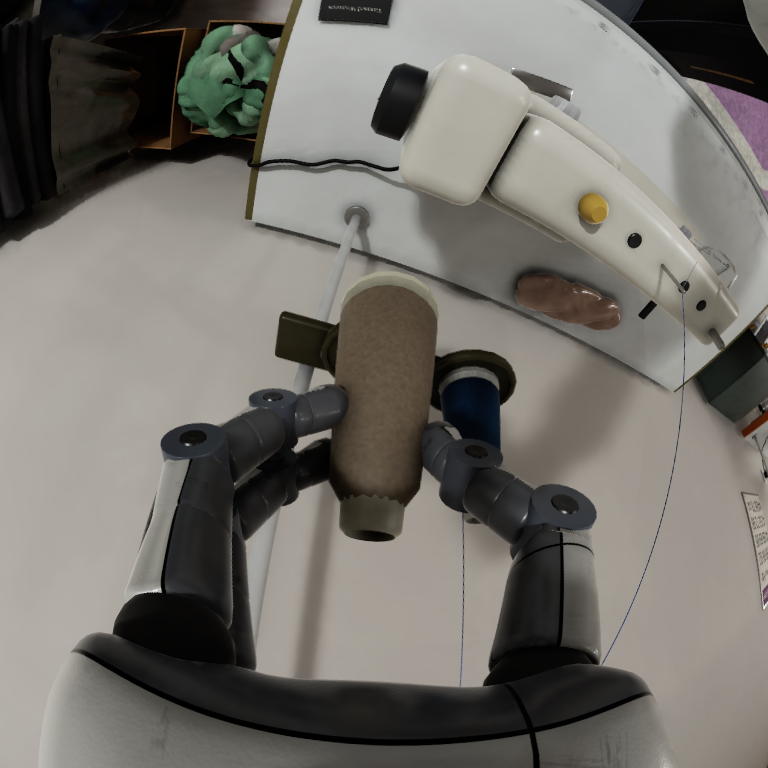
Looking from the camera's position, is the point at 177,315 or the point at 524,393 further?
the point at 524,393

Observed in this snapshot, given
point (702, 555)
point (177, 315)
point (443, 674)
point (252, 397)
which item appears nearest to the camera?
point (252, 397)

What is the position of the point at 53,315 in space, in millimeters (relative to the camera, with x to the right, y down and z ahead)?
(-449, -93, 287)

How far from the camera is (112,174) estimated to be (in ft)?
1.67

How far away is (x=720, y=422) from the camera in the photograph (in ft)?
3.01

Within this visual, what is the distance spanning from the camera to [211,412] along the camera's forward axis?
31.2cm

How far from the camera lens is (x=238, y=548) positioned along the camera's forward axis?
73 millimetres

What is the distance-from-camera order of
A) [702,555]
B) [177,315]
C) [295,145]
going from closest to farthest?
[177,315]
[295,145]
[702,555]

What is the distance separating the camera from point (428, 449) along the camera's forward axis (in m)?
0.11

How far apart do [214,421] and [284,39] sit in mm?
500

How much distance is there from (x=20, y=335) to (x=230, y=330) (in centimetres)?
32.3

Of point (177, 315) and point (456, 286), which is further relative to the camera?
point (456, 286)

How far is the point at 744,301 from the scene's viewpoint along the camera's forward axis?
455mm

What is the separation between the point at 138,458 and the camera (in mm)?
255

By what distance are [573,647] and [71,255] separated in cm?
67.9

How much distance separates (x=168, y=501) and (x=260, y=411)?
0.141 ft

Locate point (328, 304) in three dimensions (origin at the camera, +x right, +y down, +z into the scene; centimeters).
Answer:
(-5.7, -8.2, 33.3)

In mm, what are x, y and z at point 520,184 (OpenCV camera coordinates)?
(105, -154, 210)

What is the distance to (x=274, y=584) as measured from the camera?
0.24 meters

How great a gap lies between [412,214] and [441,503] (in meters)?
0.42

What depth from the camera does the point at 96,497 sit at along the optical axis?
0.710ft

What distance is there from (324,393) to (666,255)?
0.34 metres

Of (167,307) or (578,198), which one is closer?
(578,198)
